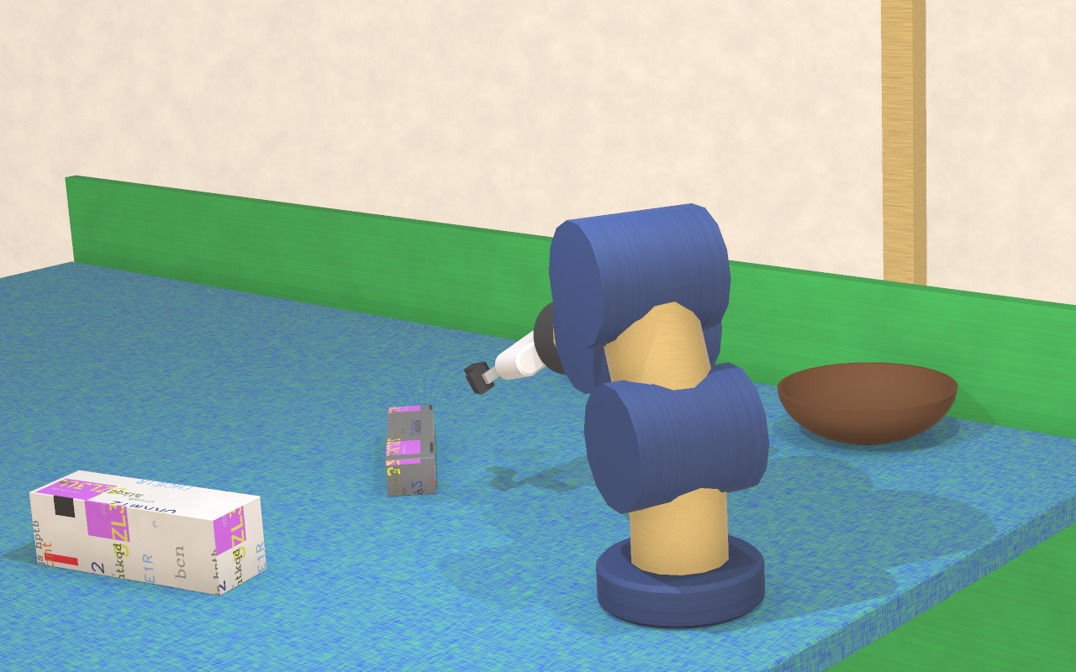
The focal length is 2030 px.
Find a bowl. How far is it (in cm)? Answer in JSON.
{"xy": [867, 395], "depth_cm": 209.8}
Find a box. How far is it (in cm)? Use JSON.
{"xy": [410, 451], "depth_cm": 193.4}
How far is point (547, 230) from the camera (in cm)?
453.1
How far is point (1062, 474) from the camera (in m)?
1.88
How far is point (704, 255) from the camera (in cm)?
158.9
